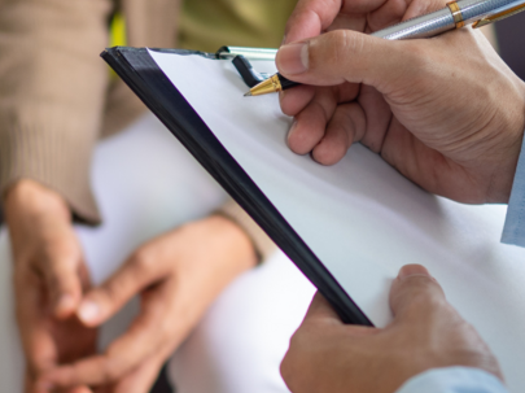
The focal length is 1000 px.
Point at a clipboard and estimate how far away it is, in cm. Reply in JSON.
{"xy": [223, 160], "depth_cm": 35.3}
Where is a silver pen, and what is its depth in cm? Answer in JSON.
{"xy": [471, 9], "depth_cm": 38.9}
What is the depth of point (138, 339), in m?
0.514
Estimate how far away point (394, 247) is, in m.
0.366
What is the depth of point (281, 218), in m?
0.347
